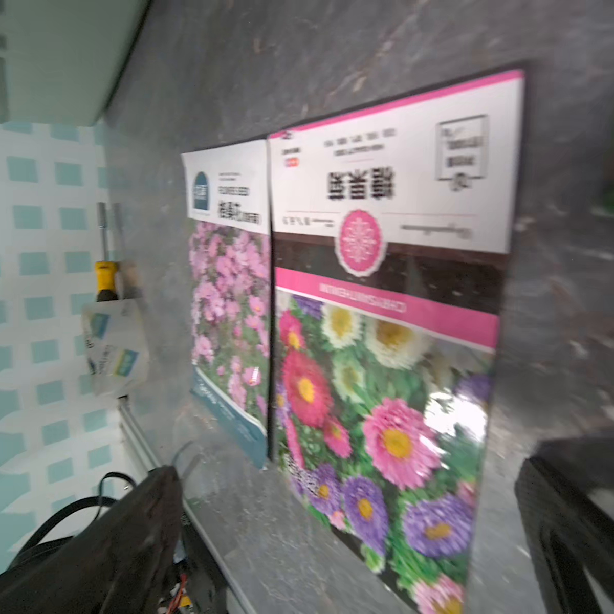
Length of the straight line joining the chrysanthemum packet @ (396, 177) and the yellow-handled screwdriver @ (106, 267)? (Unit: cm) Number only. 49.0
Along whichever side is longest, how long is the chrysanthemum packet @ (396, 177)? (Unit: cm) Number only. 17.5
